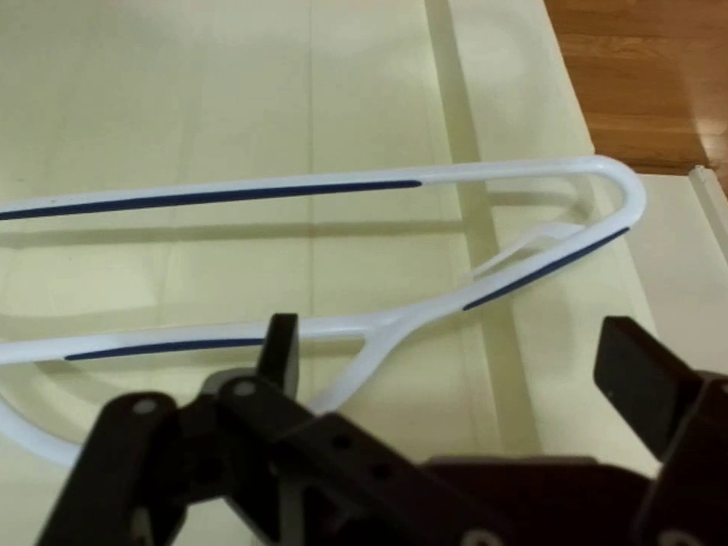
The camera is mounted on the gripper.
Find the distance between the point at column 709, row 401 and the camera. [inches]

4.5 in

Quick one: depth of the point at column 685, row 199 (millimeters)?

1780 mm

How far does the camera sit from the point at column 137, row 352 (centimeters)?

28.4 cm

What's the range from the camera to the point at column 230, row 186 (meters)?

0.336 m

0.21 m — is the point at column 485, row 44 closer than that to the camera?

no

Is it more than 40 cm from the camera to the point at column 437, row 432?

no

